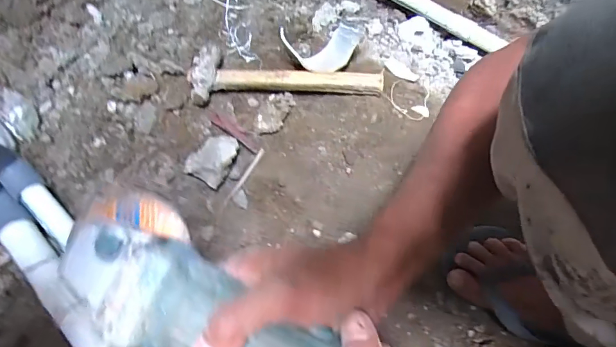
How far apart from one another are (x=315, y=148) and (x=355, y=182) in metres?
0.083

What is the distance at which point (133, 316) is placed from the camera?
24.6 cm

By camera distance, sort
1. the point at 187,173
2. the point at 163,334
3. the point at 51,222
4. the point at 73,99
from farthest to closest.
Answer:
the point at 73,99, the point at 187,173, the point at 51,222, the point at 163,334

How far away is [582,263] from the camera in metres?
0.215

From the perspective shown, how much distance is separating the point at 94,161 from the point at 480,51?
662 millimetres

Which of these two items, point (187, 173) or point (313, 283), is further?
point (187, 173)

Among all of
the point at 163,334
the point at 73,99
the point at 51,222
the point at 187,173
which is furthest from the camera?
the point at 73,99

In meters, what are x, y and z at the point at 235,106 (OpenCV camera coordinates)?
(-0.122, -0.112, 0.688)

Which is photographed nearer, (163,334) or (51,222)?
(163,334)

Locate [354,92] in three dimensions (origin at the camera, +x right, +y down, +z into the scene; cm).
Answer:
(7.6, -13.1, 66.8)

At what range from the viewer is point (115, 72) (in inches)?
27.62

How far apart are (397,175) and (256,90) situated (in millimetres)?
273

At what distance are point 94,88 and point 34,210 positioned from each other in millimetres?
243

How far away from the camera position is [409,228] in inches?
11.33

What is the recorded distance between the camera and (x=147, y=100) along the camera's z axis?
67.2 cm

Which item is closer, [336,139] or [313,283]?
[313,283]

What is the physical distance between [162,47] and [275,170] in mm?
331

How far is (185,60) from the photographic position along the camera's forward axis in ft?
2.377

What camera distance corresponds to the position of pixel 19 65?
72.5 centimetres

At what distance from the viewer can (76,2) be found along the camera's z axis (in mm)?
781

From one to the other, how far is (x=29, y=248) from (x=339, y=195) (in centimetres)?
41.7

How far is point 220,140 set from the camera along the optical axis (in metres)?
0.643

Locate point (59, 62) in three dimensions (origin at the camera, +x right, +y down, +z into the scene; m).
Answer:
(-0.444, -0.199, 0.733)
